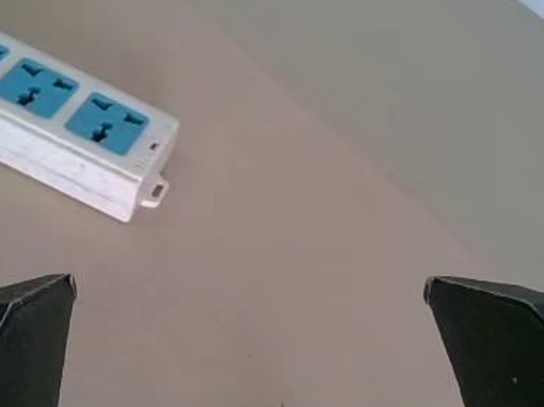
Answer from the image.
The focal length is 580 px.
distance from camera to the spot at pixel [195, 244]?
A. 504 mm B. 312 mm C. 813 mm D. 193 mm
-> B
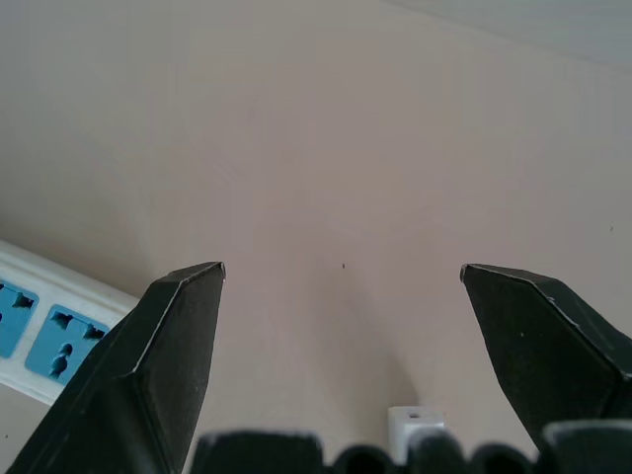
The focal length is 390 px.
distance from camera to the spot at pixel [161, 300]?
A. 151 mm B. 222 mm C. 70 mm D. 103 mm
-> C
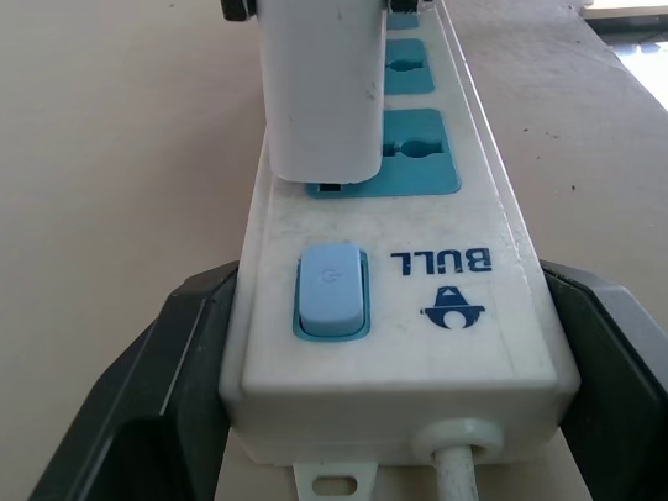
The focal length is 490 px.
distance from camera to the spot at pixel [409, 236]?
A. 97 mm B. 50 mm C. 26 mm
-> A
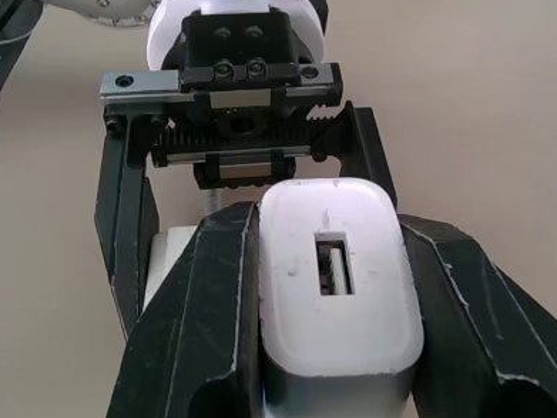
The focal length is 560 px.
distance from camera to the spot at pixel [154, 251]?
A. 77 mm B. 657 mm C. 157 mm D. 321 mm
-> C
